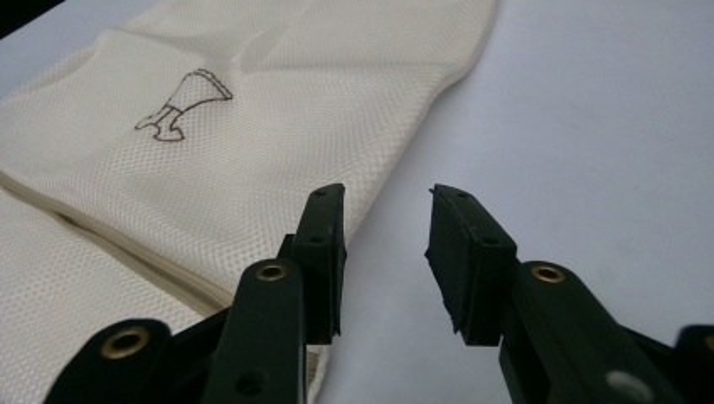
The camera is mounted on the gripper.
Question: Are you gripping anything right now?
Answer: No, the space in your gripper is empty.

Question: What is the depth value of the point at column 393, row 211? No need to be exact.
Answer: The depth is 22 cm.

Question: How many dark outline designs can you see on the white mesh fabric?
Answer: There is one dark outline design on the fabric.

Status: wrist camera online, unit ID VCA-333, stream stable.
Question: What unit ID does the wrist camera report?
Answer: The wrist camera's unit ID is VCA-333.

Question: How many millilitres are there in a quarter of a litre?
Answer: There are 250 millilitres in a quarter of a litre.

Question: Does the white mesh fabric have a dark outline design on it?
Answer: Yes, it does.

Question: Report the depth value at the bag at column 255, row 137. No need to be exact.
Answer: Roughly 27 cm from the viewpoint.

